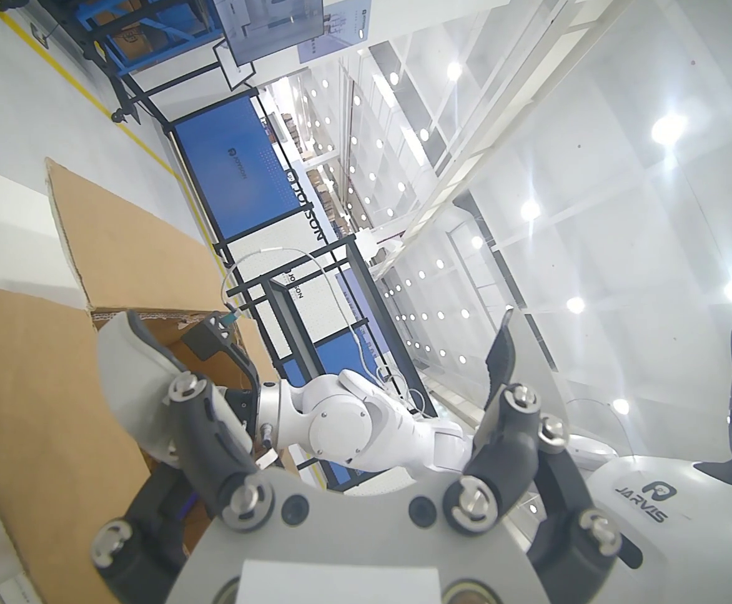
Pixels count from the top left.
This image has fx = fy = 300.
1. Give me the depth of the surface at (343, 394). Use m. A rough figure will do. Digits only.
0.4
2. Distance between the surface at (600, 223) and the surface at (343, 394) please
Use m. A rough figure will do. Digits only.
5.1
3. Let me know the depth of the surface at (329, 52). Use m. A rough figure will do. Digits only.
3.2
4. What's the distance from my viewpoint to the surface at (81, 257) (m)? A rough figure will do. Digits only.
0.2
